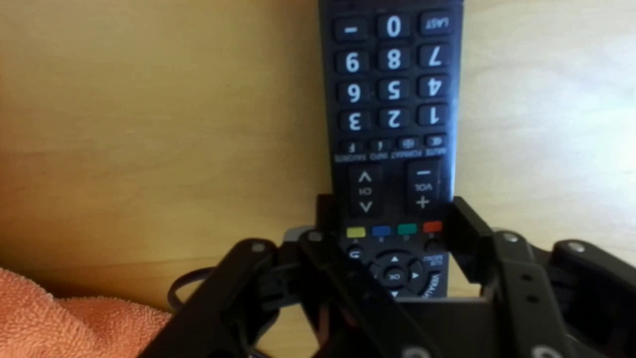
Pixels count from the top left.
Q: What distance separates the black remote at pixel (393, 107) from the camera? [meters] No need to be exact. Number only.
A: 0.13
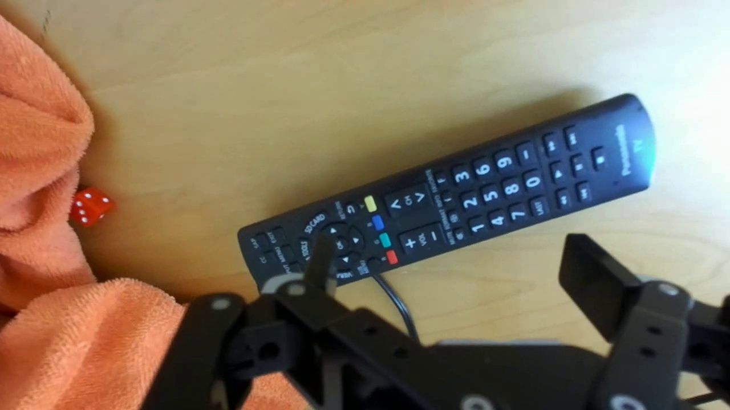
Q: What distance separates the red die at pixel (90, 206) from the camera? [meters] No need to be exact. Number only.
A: 0.24
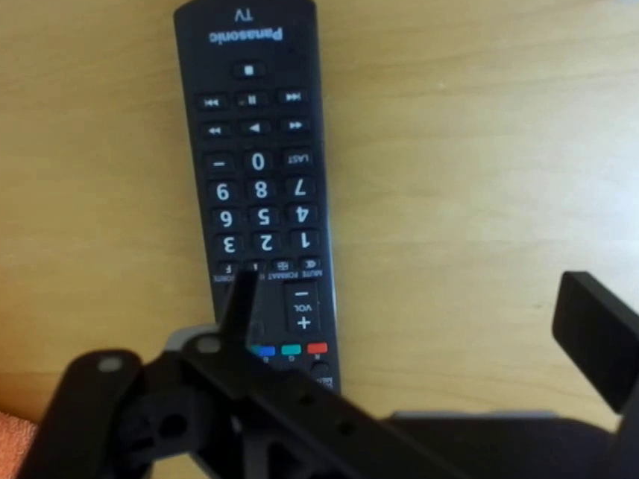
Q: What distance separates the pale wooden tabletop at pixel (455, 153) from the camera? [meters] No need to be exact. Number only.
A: 0.23
